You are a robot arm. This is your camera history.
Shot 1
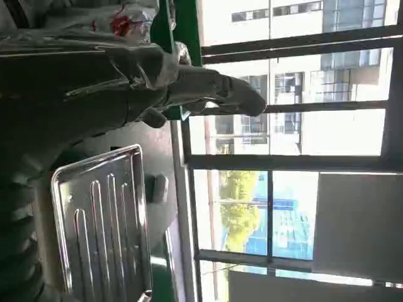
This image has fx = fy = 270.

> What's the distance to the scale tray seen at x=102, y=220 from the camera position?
The distance between the lens and the scale tray seen at x=102, y=220 is 39 centimetres.
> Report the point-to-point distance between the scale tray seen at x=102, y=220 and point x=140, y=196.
The direct distance between the scale tray seen at x=102, y=220 and point x=140, y=196 works out to 12 centimetres.
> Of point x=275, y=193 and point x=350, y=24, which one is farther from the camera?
Of point x=350, y=24 and point x=275, y=193, the one with the larger depth is point x=275, y=193.
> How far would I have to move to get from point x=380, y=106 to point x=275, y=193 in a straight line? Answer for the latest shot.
As the crow flies, point x=380, y=106 to point x=275, y=193 is 98 centimetres.
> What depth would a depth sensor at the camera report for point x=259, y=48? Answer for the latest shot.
The distance between the lens and point x=259, y=48 is 217 centimetres.
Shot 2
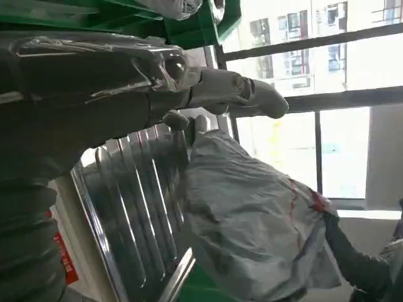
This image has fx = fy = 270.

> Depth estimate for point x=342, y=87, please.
The camera sees point x=342, y=87 at a depth of 190 centimetres.
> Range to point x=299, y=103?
From the viewpoint of this photo, point x=299, y=103 is 201 centimetres away.
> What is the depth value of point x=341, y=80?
The distance from the camera to point x=341, y=80 comes out to 189 centimetres.
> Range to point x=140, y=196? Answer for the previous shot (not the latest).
Relative to the camera, point x=140, y=196 sits at a depth of 51 centimetres.
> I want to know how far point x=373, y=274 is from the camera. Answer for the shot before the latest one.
The distance from the camera to point x=373, y=274 is 181 centimetres.
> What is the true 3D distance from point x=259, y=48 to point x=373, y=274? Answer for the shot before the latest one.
Between point x=259, y=48 and point x=373, y=274, the distance is 180 centimetres.
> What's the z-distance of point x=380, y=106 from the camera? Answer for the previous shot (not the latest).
As far as I can tell, point x=380, y=106 is 190 centimetres from the camera.
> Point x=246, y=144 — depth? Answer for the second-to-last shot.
From the lens, point x=246, y=144 is about 227 centimetres away.
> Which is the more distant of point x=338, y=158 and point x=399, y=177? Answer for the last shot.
Of point x=338, y=158 and point x=399, y=177, the more remote from the camera is point x=338, y=158.
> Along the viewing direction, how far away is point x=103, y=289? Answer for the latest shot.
Along the camera's viewing axis, point x=103, y=289 is 27 centimetres out.
